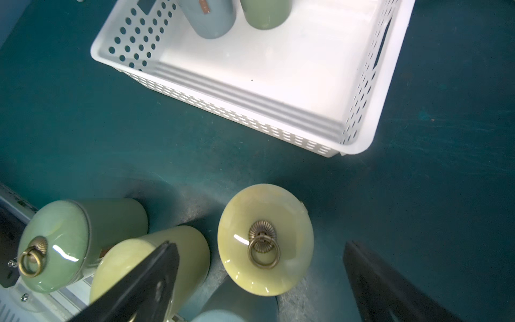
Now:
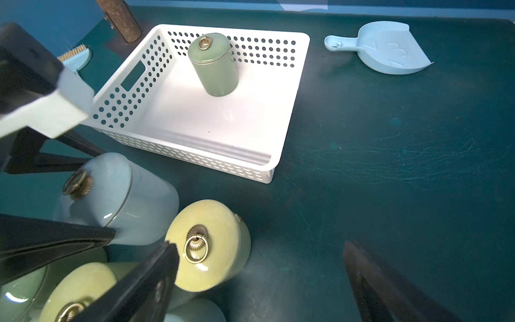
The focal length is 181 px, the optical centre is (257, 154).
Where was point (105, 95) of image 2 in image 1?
[120, 20]
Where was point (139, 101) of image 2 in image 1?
[162, 30]
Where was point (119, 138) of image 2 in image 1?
[143, 81]
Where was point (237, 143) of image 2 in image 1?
[290, 100]
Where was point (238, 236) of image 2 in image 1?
[309, 236]
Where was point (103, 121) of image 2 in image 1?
[122, 57]
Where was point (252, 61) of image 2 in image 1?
out of view
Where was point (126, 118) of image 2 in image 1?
[148, 54]
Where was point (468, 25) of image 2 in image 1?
out of view
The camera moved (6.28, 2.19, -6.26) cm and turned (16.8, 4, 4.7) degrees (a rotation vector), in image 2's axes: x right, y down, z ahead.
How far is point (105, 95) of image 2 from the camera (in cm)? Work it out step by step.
Match in image 1: (120, 20)
Lens distortion: small, but non-square pixels can throw off triangulation
Depth by eye ≈ 32.1 cm
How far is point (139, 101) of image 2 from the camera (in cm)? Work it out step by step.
Match in image 1: (162, 30)
Lens distortion: small, but non-square pixels can throw off triangulation
Depth by eye ≈ 39.2 cm
